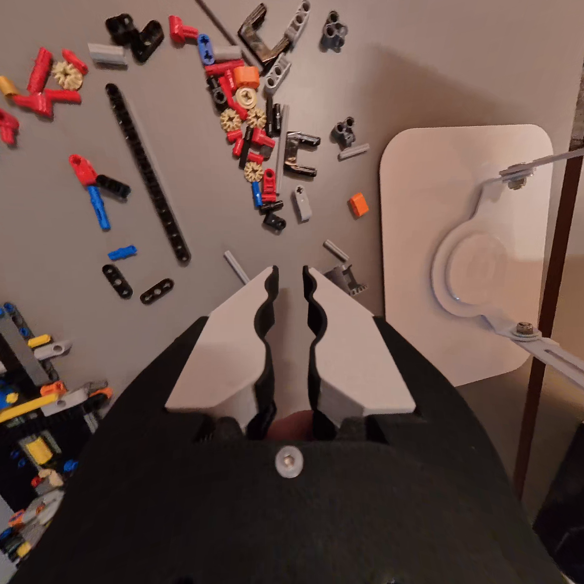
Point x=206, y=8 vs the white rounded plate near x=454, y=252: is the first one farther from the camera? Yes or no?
no
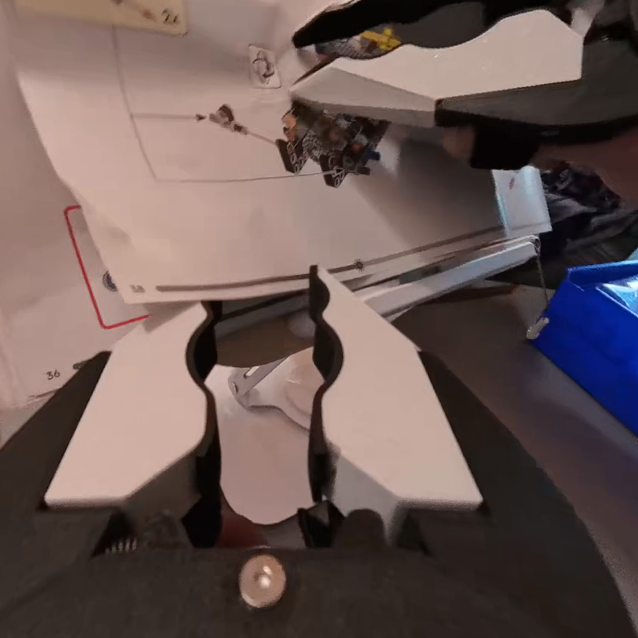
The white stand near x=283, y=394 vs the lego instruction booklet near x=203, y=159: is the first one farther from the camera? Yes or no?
yes
